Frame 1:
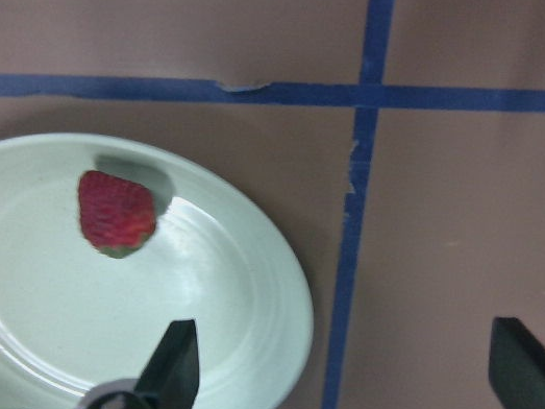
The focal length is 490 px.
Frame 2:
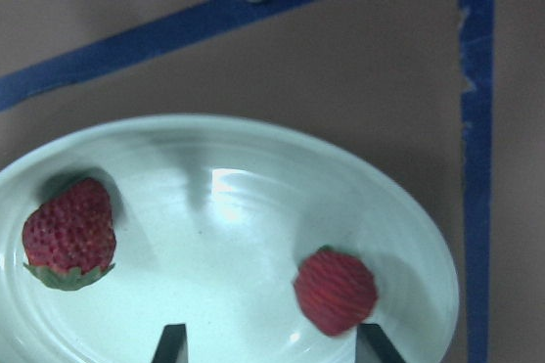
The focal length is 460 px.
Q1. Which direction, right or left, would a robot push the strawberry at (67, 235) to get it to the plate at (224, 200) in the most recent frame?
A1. Right

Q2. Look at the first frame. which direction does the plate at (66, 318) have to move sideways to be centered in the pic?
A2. Right

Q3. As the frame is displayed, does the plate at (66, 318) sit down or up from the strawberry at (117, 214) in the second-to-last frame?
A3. Down

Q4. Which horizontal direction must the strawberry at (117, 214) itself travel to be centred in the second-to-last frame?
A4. Right

